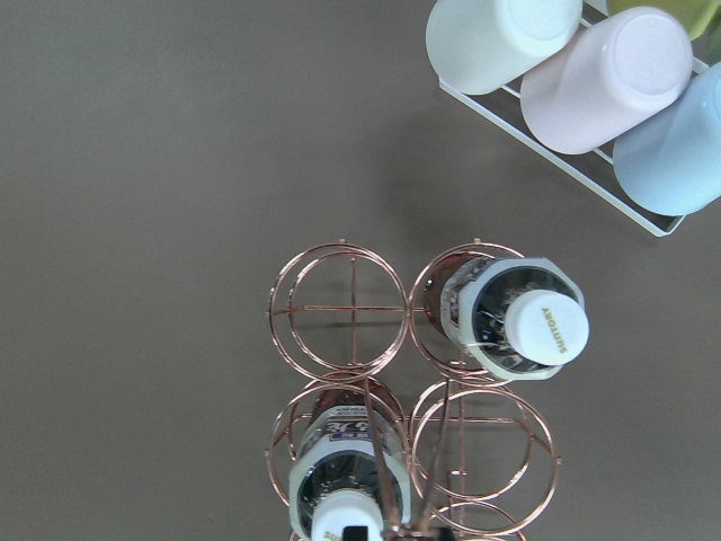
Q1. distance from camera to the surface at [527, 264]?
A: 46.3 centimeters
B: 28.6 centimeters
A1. B

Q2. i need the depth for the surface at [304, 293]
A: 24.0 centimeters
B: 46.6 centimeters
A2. B

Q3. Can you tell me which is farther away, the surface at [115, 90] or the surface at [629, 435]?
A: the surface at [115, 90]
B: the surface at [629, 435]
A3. A

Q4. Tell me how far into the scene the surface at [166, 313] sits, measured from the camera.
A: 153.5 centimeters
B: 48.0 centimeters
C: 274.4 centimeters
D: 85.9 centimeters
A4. B

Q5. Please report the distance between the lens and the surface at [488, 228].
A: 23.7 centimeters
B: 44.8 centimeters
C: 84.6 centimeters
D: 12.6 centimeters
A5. B

